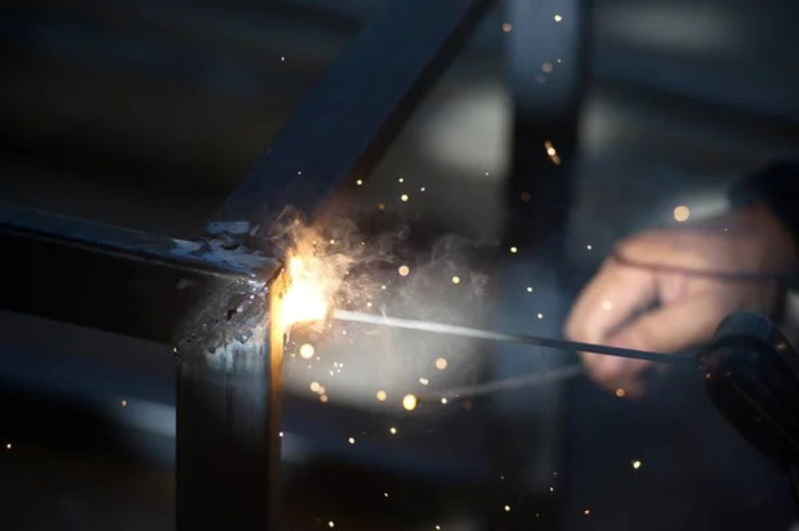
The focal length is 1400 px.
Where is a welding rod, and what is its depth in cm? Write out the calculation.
Pixel: (513, 337)
Edge pixels: (332, 316), (697, 361)
Apparent span = √((697 − 332)² + (361 − 316)²) = 368 px
Real span ≈ 17.0 cm
Depth = focal length × real span ÷ apparent span = 1400 × 17.0 ÷ 368 = 64.7 cm
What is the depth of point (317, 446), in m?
0.726
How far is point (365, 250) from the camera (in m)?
0.690
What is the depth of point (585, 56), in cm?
65.4
